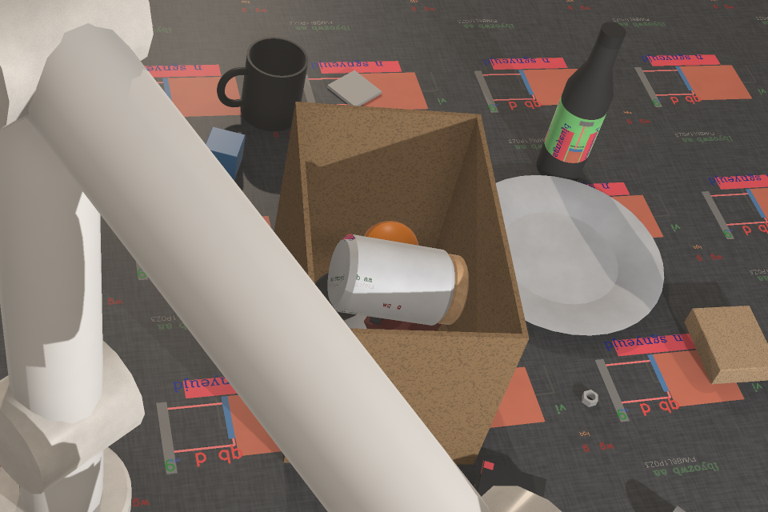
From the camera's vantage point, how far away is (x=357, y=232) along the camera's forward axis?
142.9cm

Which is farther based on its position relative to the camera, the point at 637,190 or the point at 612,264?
the point at 637,190

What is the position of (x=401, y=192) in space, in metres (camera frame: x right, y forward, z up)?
(0.019, 1.384, 0.072)

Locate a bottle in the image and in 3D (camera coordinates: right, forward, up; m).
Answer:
(582,109), at (0.242, 1.491, 0.179)

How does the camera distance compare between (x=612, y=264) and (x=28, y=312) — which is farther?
(x=612, y=264)

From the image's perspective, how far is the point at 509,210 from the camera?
152.6 centimetres

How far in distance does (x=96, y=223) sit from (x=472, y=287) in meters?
0.53

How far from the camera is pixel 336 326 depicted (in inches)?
27.57

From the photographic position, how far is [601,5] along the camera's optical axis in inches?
73.48

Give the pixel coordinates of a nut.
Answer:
(590, 394)

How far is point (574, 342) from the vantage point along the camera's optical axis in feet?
4.64

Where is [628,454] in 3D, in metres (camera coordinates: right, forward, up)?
(0.265, 1.324, -0.215)

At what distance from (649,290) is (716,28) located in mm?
597

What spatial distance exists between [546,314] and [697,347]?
186 mm

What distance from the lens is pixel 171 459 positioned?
1.22 m

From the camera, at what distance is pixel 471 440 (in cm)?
124.3

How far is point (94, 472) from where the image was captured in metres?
1.08

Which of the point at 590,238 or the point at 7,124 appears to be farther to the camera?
the point at 590,238

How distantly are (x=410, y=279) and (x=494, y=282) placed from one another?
102 mm
